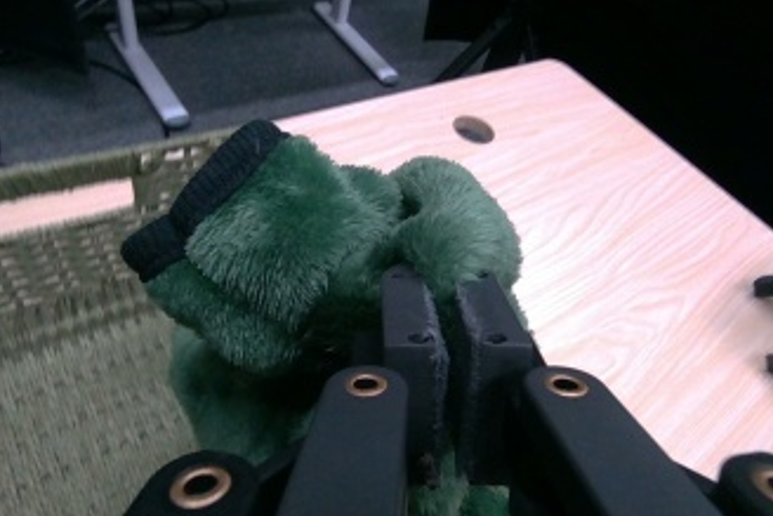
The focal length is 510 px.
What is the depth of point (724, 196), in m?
0.627
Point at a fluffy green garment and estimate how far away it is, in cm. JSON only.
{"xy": [276, 241], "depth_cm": 11.7}
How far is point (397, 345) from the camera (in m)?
0.079
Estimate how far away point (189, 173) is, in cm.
32.6
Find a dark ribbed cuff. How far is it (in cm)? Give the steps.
Position in the image: (241, 154)
Edge pixels: (175, 221), (271, 125)
Apparent span = sqrt((271 - 175)^2 + (221 - 125)^2) = 136 px
Physical span: about 3.4 cm
Distance = focal length * physical span / apparent span = 510 * 3.4 / 136 = 12.8 cm
